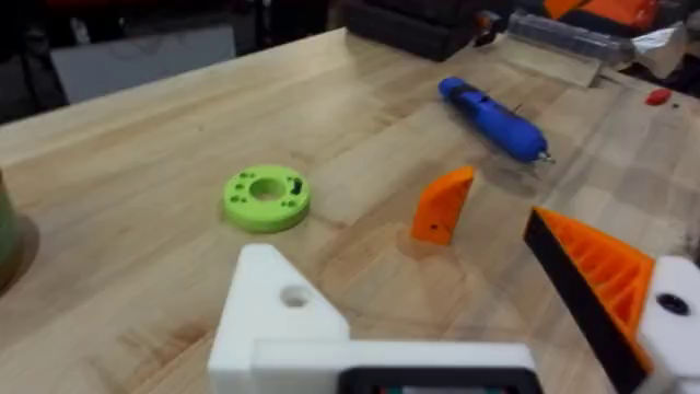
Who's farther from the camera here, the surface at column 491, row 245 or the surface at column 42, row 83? surface at column 42, row 83
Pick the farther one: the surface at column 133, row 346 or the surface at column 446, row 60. surface at column 446, row 60
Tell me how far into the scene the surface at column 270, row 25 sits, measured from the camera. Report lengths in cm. 234.8
